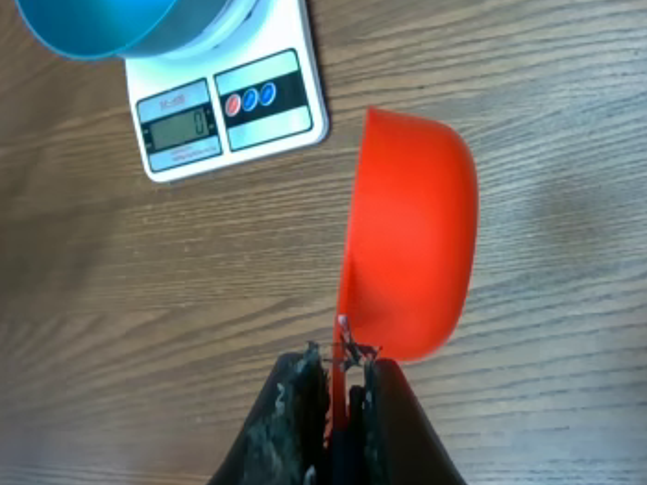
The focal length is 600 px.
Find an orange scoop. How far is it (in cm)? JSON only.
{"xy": [413, 210], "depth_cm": 12.6}
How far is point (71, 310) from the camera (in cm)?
49.5
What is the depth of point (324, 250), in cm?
39.8
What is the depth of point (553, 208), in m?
0.34
